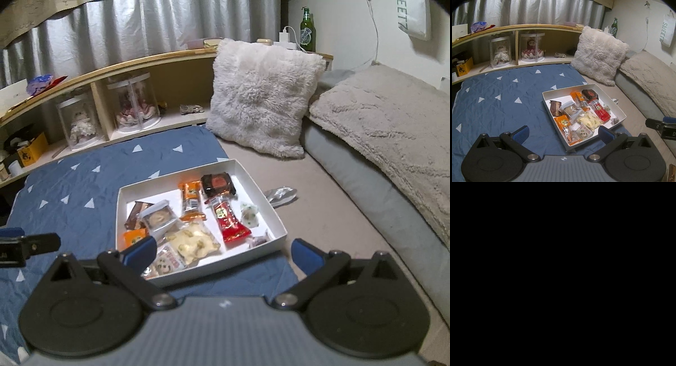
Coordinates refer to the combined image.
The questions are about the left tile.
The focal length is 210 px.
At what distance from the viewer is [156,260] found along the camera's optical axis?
0.362m

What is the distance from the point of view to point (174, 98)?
946mm

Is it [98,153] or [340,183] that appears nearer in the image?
[340,183]

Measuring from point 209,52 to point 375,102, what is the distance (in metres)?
0.577

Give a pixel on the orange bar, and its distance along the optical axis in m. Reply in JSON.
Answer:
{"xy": [192, 201], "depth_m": 0.470}

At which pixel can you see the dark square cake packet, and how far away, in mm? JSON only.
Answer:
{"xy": [218, 183], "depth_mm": 508}

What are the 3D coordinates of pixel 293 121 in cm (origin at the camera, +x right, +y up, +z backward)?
(21.8, 21.8, -60.4)

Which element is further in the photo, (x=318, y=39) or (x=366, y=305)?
(x=318, y=39)

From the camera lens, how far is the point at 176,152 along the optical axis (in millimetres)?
658

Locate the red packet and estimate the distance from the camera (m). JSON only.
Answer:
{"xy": [231, 222], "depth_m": 0.423}

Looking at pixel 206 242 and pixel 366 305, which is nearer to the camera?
pixel 366 305

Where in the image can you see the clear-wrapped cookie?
(158, 218)

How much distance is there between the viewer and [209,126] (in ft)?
2.424

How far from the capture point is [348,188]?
51.2cm

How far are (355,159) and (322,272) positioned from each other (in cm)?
53.4

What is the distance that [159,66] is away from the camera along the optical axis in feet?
2.717

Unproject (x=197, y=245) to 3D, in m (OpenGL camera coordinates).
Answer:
(-0.053, -0.103, -0.387)

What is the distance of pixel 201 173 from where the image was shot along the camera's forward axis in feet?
1.810

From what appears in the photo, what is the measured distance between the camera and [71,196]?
51.5 centimetres

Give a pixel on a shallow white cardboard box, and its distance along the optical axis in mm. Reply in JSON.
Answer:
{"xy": [277, 218], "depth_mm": 404}

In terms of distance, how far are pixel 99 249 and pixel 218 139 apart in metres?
0.537

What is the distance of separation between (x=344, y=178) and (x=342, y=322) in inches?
22.78
